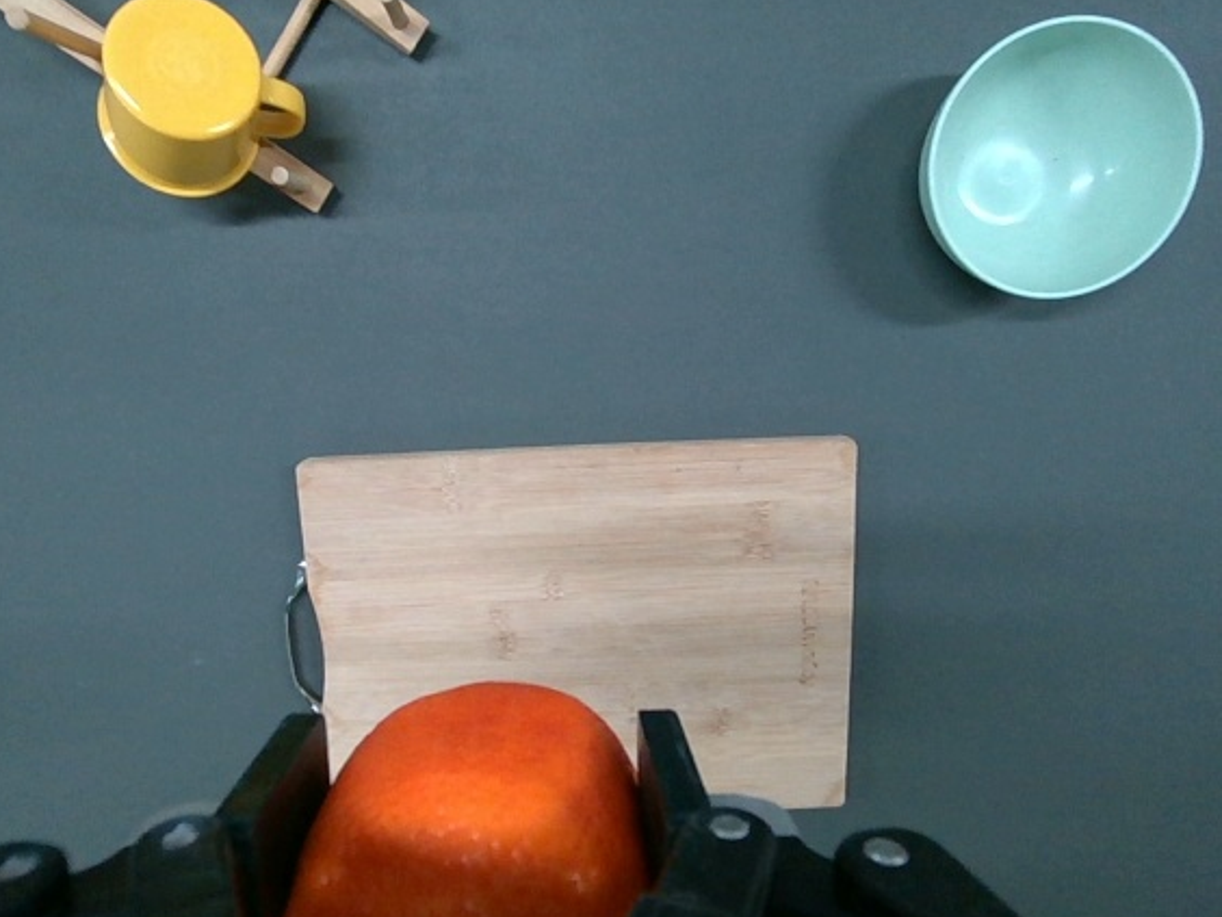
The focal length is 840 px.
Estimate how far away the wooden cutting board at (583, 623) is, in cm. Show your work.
Real size ≈ 32.5 cm
Opposite edges: (319, 623), (850, 623)
Apparent size = 850 - 319 = 531 px
Depth = focal length × real size / apparent size = 840 × 32.5 / 531 = 51.4 cm
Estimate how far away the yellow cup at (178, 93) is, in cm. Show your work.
Real size ≈ 9.1 cm
Opposite edges: (110, 17), (248, 170)
Apparent size = √((248 - 110)² + (170 - 17)²) = 206 px
Depth = focal length × real size / apparent size = 840 × 9.1 / 206 = 37.1 cm
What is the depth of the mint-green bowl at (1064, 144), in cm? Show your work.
Real size ≈ 13.4 cm
Opposite edges: (956, 84), (1172, 229)
Apparent size = √((1172 - 956)² + (229 - 84)²) = 260 px
Depth = focal length × real size / apparent size = 840 × 13.4 / 260 = 43.3 cm
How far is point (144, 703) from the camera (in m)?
0.545
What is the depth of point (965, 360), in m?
0.490
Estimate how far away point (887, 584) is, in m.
0.518
